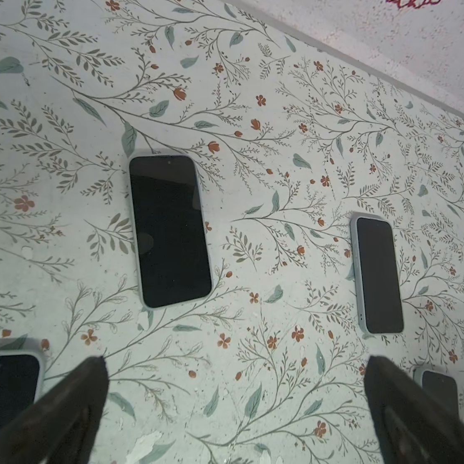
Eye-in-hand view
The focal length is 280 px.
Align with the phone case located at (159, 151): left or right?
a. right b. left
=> b
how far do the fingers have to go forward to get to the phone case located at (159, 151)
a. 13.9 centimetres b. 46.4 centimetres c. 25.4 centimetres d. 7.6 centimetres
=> c
